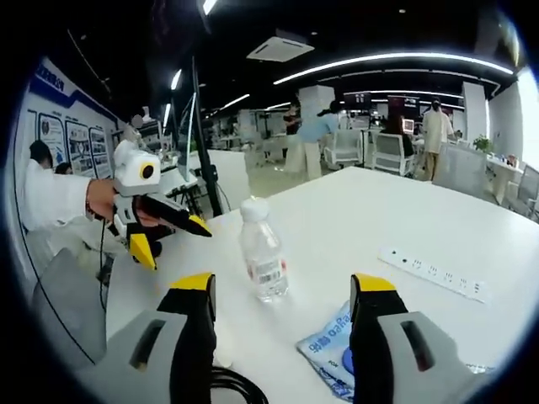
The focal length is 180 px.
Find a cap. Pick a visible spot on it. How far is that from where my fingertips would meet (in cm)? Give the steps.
Where the fingertips would meet: at (294, 268), depth ~ 12.8 cm
Cap: at (255, 208), depth ~ 19.7 cm
Forward = object depth - fingertip depth = 19.7 - 12.8 = 6.9 cm
Right of the fingertips ~ -3.8 cm
Down from the fingertips ~ -4.2 cm
Straight-line distance = sqrt(forward**2 + right**2 + down**2) = sqrt(6.9**2 + (-3.8)**2 + (-4.2)**2) = 8.9 cm
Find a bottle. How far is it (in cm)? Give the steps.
Location: (261, 244)
Edge pixels: (243, 254), (281, 244)
Span in the image = sqrt((281 - 243)**2 + (254 - 244)**2) = 39 px
Real span ~ 4.8 cm
Distance from the camera = focal length * real span / span in the image = 180 * 4.8 / 39 = 22.2 cm
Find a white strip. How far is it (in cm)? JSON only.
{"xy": [375, 58], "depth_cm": 269.0}
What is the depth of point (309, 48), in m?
2.363
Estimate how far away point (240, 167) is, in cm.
199.0
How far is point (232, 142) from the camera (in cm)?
490.2
